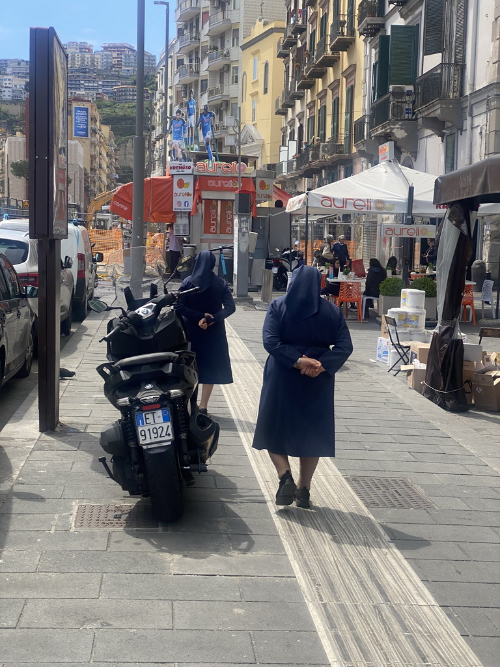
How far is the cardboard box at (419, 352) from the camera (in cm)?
1018.0
